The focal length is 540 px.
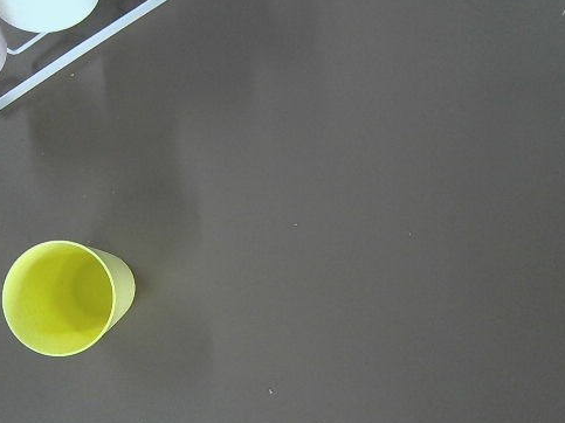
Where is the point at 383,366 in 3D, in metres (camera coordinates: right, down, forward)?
(0.078, 0.121, 0.423)

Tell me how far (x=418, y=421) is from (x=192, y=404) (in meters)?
0.177

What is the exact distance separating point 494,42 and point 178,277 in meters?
0.311

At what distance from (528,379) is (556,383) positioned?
22 mm

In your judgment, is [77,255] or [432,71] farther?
[432,71]

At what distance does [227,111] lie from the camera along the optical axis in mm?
436

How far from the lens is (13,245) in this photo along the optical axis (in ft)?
1.420

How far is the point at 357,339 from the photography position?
0.425m

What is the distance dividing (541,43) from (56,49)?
1.266ft

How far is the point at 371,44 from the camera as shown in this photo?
43.8 centimetres

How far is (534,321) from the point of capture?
1.391 feet

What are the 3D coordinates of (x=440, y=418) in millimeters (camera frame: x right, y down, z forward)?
(122, 161, 421)

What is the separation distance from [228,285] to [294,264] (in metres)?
0.054

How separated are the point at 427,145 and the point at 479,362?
0.571 ft

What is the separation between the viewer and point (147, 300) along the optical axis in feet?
1.407

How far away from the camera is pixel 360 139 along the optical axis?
43.4cm

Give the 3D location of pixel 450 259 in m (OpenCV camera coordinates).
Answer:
(0.131, 0.038, 0.428)

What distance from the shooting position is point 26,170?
0.436 meters

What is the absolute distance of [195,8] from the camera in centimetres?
44.1
